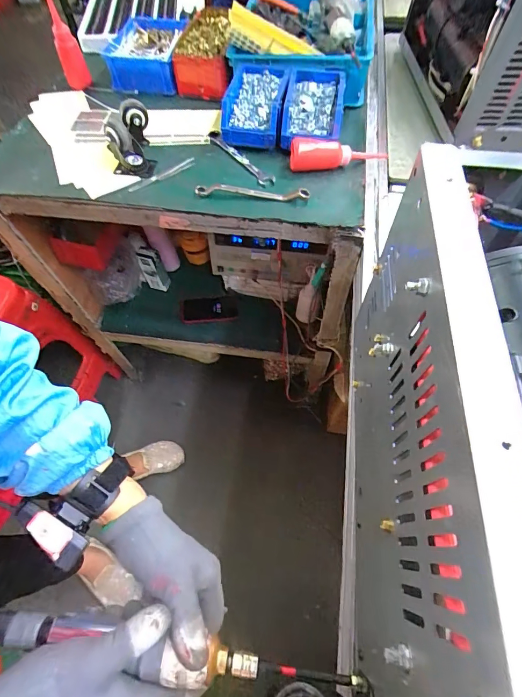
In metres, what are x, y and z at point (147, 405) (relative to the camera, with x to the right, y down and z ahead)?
(-0.388, 0.195, 1.212)

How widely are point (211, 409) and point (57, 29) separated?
3.298 ft

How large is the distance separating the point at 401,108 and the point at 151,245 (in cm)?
65.1

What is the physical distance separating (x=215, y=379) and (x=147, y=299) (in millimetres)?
357

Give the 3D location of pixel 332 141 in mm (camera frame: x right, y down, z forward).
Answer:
(118, -339, 582)

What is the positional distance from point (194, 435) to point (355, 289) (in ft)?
2.61

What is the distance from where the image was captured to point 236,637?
88.9 centimetres

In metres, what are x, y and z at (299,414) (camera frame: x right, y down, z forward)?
(0.127, 0.217, 1.170)

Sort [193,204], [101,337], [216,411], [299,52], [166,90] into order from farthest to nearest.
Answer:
1. [216,411]
2. [101,337]
3. [166,90]
4. [299,52]
5. [193,204]

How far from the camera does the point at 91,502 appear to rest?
325 mm

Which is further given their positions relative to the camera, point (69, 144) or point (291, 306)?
point (291, 306)

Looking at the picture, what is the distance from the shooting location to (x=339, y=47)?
25.16 inches

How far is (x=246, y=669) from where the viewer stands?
29.9cm

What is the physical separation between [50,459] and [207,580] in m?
0.18

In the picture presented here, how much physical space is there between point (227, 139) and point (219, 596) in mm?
676

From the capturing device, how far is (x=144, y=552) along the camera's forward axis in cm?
31.6

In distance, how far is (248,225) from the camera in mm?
565

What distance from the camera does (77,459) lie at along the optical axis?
312 mm

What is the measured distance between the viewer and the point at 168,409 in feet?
3.98

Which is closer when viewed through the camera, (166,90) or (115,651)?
(115,651)

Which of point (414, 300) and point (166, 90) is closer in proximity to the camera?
point (414, 300)

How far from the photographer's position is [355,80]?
2.084 feet

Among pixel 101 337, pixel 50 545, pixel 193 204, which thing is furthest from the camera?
pixel 101 337
